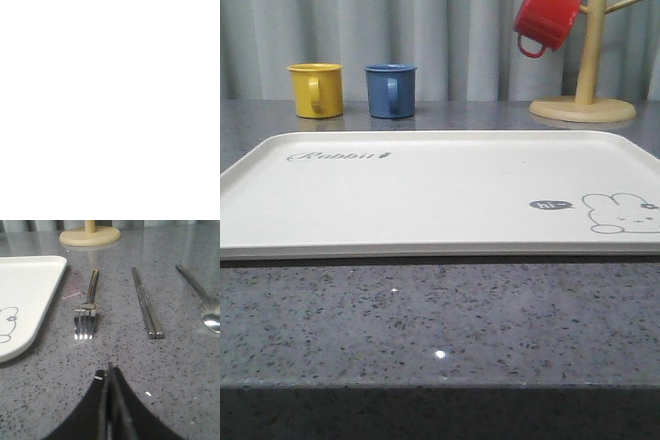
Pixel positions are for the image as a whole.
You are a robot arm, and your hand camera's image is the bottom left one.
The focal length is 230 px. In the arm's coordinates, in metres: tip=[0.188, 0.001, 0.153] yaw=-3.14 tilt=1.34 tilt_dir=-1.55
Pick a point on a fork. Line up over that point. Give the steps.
Fork: pixel (86, 309)
Spot straight below the gripper: (116, 437)
Offset right in the picture ~ -0.024 m
Offset up in the picture ~ 0.121 m
Picture right, in the arm's axes = (cos(yaw), sin(yaw)) = (cos(-3.14), sin(-3.14)) = (-1.000, -0.002)
Picture up, in the arm's axes = (-sin(yaw), cos(yaw)) = (0.002, -1.000)
Move = offset right * picture right + offset up * picture up = -0.024 * (-1.000, -0.002) + 0.121 * (0.002, -1.000) = (0.024, -0.121) m
New position = tip + move = (0.188, 0.001) + (0.024, -0.121) = (0.212, -0.120) m
Length of the move = sqrt(0.024**2 + (-0.121)**2) = 0.123 m
Lined up to begin with (within 0.02 m)? 0.123 >= 0.02, so no
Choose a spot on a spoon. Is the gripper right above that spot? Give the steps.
Spoon: pixel (214, 309)
Spot straight below the gripper: (116, 437)
Offset right in the picture ~ 0.114 m
Offset up in the picture ~ 0.140 m
Picture right, in the arm's axes = (cos(yaw), sin(yaw)) = (cos(-3.14), sin(-3.14)) = (-1.000, -0.002)
Picture up, in the arm's axes = (-sin(yaw), cos(yaw)) = (0.002, -1.000)
Move = offset right * picture right + offset up * picture up = 0.114 * (-1.000, -0.002) + 0.140 * (0.002, -1.000) = (-0.114, -0.140) m
New position = tip + move = (0.188, 0.001) + (-0.114, -0.140) = (0.074, -0.139) m
Length of the move = sqrt((-0.114)**2 + (-0.140)**2) = 0.181 m
Lined up (within 0.02 m)? 0.181 >= 0.02, so no
